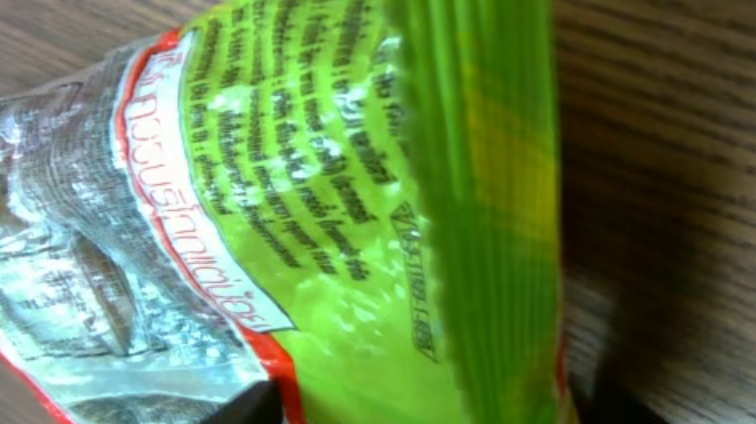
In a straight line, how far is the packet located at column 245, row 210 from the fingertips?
5.2cm

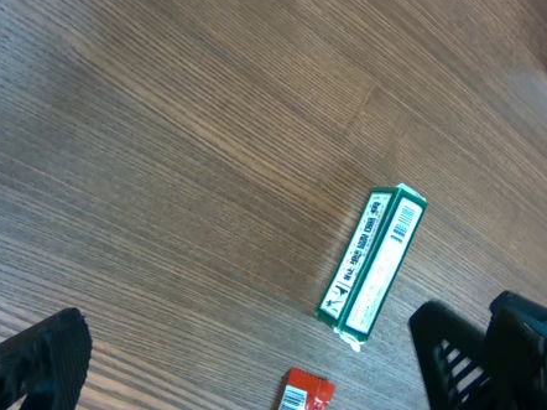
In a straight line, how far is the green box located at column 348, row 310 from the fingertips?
14.9cm

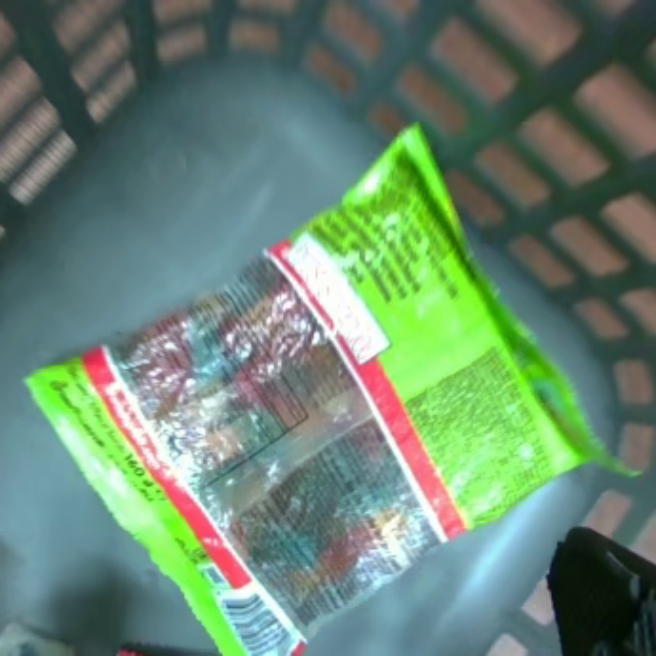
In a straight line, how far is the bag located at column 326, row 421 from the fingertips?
13.5cm

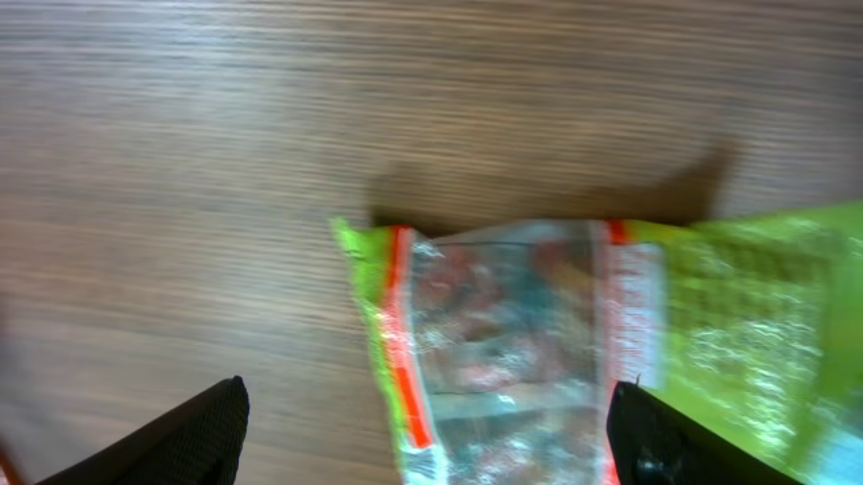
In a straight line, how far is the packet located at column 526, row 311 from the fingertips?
5.6cm

